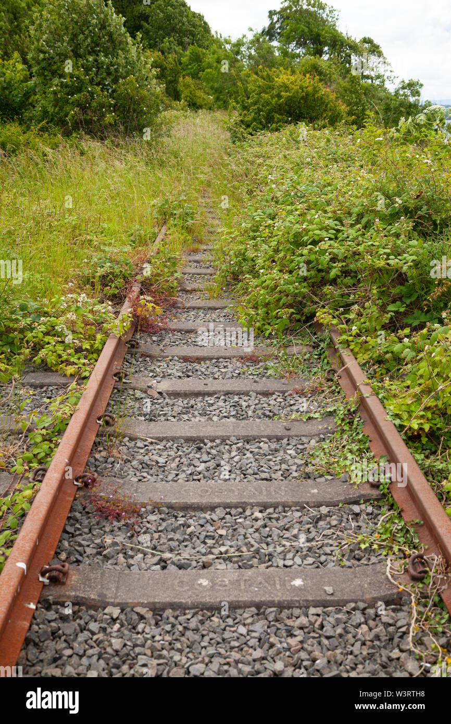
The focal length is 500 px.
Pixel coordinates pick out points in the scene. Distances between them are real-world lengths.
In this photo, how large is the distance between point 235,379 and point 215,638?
2.45 m

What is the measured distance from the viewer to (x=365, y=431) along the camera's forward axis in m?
3.50

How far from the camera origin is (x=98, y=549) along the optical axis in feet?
8.95

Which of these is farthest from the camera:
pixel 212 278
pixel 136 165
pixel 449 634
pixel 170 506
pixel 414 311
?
pixel 136 165

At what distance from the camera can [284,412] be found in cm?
398

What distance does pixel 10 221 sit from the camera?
22.1 feet

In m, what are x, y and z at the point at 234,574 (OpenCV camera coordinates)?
(0.04, 1.09, 2.56)

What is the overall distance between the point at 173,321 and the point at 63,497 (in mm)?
3004

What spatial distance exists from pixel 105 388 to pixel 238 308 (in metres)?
1.99

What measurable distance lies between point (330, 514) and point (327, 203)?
4.08m

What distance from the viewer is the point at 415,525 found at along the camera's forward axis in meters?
2.71

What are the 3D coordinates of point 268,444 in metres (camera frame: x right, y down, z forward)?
(0.31, 0.59, 3.60)

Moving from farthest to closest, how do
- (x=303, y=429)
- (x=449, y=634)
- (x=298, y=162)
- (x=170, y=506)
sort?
(x=298, y=162)
(x=303, y=429)
(x=170, y=506)
(x=449, y=634)

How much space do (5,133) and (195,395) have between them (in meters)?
9.48

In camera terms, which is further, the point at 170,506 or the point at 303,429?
the point at 303,429

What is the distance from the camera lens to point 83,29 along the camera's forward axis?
12.1 m

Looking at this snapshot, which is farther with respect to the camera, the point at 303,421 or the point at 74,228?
the point at 74,228

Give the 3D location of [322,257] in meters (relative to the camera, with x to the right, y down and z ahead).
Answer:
(0.94, -1.01, 4.86)

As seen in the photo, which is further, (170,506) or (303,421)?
(303,421)

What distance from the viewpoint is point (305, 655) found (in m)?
2.18

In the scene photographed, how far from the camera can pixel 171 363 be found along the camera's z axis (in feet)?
15.5

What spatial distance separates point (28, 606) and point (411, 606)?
1.79 m

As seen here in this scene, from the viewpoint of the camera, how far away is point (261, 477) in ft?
10.7
